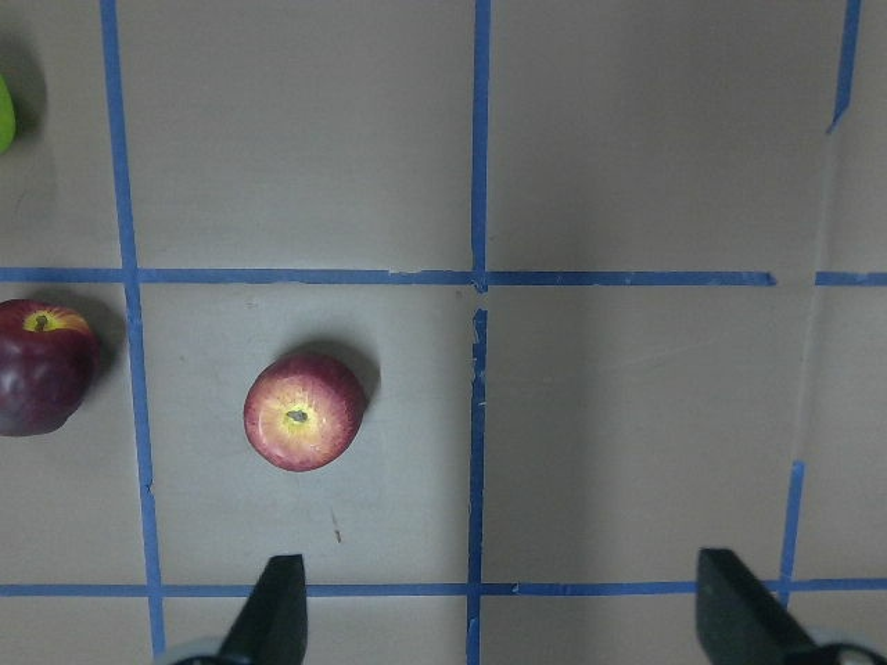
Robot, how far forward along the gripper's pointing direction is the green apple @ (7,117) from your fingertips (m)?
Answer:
Around 0.249 m forward.
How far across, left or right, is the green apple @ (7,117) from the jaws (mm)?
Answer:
Estimate: 283 mm left.
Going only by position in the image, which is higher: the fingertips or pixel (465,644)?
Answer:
The fingertips are higher in the image.
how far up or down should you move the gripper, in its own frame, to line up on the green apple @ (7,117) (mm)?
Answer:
Go 164 mm up.
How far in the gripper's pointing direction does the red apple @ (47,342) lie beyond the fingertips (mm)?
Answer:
Still 242 mm.
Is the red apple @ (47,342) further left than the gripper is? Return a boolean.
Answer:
true
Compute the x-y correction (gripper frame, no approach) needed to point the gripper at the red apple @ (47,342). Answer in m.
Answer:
Go 0.263 m left and 0.025 m up.
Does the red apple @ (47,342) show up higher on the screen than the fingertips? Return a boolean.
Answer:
True.
